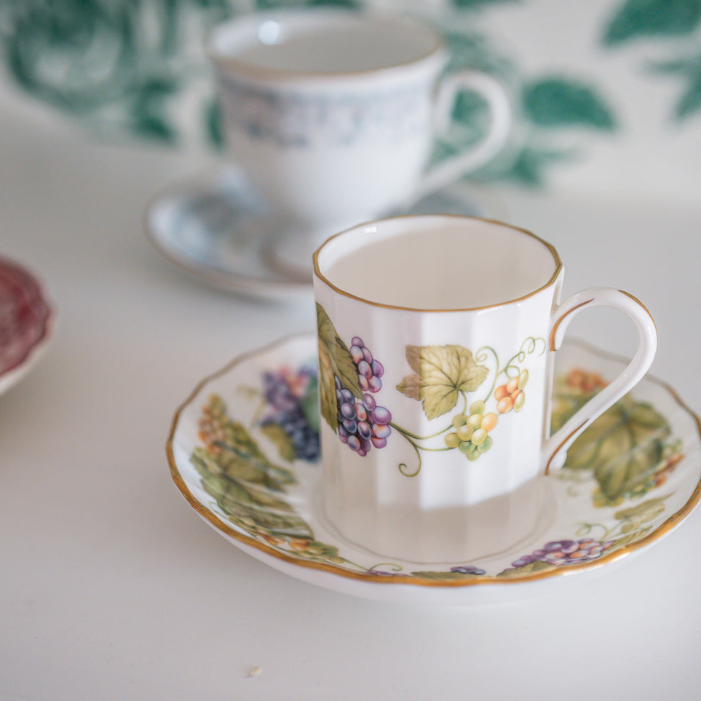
wondering how long the cup handle seen at [619, 382] is
Use m. A rough figure will do.
=> 0.04 m.
Does the cup handle seen at [619, 382] fit in 0.04 m of space side to side? True or false?
=> True.
What depth does the camera see the white teacup seen at [446, 383] at in m? A rough figure will do.
=> 0.32 m.
More than 0.05 m wide: is that true of the white teacup seen at [446, 383]? True or false?
=> True.
Range to the cup handle seen at [619, 382] in m? A rough figure will do.
=> 0.33 m.
